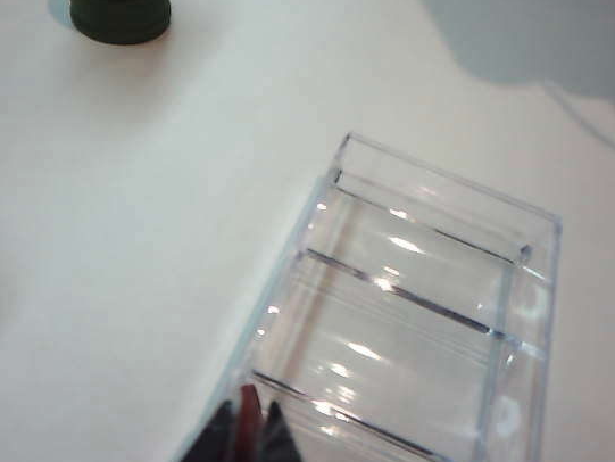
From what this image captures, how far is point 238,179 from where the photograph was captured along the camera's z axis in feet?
0.604

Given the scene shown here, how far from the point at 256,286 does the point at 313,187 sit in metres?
0.046

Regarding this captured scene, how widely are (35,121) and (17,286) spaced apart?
0.210 ft

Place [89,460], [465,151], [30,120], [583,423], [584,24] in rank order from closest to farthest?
[89,460] < [583,423] < [30,120] < [465,151] < [584,24]

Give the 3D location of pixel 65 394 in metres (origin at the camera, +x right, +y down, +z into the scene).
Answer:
(-0.064, 0.043, 0.137)

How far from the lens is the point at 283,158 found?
7.58 inches

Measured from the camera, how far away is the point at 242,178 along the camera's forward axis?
18.5 cm

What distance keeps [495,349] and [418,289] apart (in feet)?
0.098

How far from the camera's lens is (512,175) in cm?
20.9

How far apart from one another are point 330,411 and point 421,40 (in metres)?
0.179

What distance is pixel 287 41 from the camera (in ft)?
0.747

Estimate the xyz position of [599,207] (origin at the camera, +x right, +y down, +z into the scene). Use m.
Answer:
(0.116, -0.009, 0.208)

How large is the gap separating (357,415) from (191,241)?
0.074m

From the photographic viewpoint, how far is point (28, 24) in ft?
0.671

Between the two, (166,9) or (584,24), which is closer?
(166,9)

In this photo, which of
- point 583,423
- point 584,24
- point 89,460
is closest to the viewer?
point 89,460

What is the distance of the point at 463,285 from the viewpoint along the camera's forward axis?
0.178 m

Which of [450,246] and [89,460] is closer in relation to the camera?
[89,460]

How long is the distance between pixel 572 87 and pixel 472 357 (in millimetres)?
154

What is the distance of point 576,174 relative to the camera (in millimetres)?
216

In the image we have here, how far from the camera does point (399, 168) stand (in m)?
0.200

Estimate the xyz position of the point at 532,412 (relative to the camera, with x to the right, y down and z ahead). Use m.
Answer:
(0.068, 0.055, 0.159)
